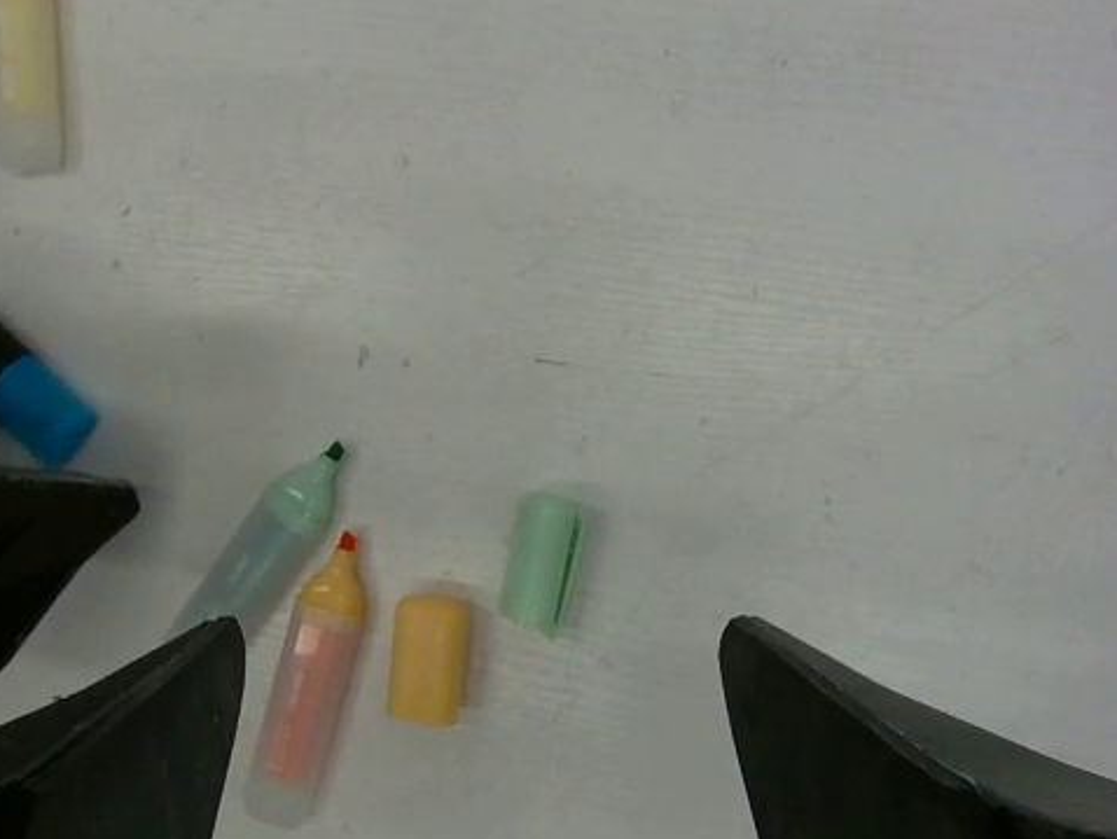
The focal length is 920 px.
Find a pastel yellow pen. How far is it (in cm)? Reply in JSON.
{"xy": [31, 57], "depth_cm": 31.2}
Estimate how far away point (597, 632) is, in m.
0.30
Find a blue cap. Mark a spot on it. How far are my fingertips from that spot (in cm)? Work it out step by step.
Where the fingertips would meet: at (479, 604), depth: about 14.9 cm
Blue cap: at (31, 398), depth: about 31.5 cm
Ahead = object depth - fingertip depth = 31.5 - 14.9 = 16.6 cm
Right of the fingertips: about -15.6 cm
Down from the fingertips: about -5.1 cm
Straight-line distance = sqrt(ahead^2 + right^2 + down^2) = sqrt(16.6^2 + (-15.6)^2 + (-5.1)^2) = 23.3 cm
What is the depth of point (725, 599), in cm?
28.8
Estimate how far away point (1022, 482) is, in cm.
27.0
